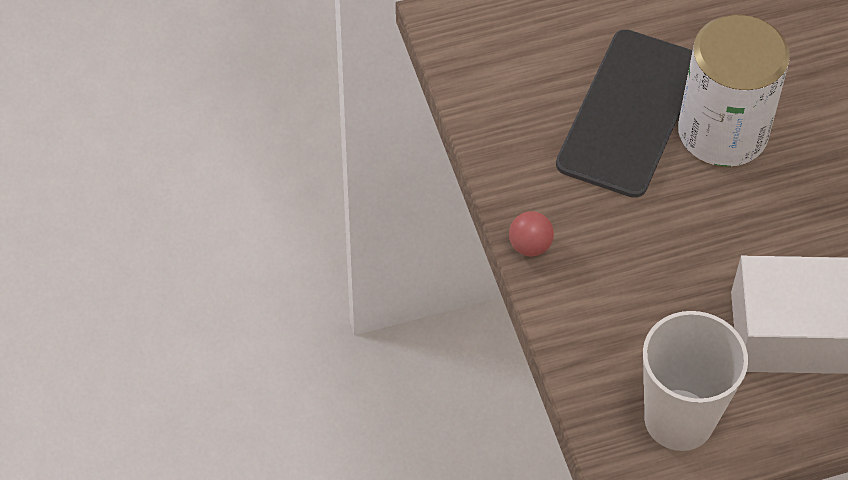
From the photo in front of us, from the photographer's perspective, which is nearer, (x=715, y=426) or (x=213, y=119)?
(x=715, y=426)

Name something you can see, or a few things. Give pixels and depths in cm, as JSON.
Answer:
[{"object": "phone", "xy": [627, 114], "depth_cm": 157.4}, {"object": "cup", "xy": [691, 371], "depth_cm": 141.9}]

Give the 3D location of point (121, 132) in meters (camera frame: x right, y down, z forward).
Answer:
(-0.407, -0.145, 2.591)

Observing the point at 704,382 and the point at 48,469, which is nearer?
the point at 704,382

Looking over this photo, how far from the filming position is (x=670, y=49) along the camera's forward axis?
1.612 meters

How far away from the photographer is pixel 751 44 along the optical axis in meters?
1.485

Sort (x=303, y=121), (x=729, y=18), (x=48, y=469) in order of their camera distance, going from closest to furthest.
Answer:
(x=729, y=18)
(x=48, y=469)
(x=303, y=121)

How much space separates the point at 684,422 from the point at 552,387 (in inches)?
4.71

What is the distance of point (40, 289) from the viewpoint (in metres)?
2.454

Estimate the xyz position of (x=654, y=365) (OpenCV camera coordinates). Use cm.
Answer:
(16.7, 9.1, 139.6)

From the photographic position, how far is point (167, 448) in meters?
2.332

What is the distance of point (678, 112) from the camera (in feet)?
5.173

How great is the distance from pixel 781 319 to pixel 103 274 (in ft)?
4.099

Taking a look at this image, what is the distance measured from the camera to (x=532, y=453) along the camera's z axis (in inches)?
91.81

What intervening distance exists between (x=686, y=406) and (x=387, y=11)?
706 mm

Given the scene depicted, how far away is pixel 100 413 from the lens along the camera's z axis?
235.7cm

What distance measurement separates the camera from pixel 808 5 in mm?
1650

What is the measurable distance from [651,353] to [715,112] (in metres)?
0.227
